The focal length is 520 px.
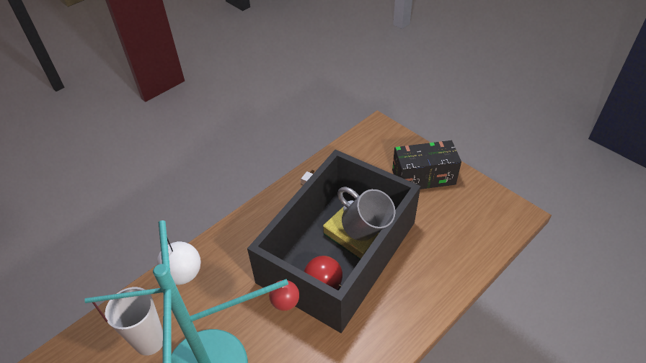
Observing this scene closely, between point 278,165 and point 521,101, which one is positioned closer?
point 278,165

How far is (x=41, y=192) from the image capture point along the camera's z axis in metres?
2.170

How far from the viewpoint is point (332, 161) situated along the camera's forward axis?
42.96 inches

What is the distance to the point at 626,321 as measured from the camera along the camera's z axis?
5.621 feet

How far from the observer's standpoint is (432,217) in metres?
1.132

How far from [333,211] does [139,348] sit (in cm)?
50.2

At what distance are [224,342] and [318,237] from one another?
29.0cm

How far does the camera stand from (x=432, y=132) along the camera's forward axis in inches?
92.32

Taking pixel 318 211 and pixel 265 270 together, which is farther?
pixel 318 211

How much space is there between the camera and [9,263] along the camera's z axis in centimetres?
193.6

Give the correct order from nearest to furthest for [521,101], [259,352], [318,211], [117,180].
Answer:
[259,352] < [318,211] < [117,180] < [521,101]

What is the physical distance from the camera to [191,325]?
31.07 inches

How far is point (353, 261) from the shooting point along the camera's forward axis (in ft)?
3.474

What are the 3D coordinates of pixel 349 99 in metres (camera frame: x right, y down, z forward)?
(0.127, -0.394, 2.518)

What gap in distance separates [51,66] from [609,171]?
2.582 m

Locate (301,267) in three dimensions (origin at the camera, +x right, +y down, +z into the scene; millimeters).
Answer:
(-43, 174, 1053)

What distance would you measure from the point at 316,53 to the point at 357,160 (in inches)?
71.43

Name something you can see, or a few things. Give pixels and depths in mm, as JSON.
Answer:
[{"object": "cup", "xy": [132, 314], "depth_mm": 808}, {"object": "ball", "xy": [182, 262], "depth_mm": 789}, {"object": "box", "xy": [427, 163], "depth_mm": 1134}, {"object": "mug", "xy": [370, 211], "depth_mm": 1061}]
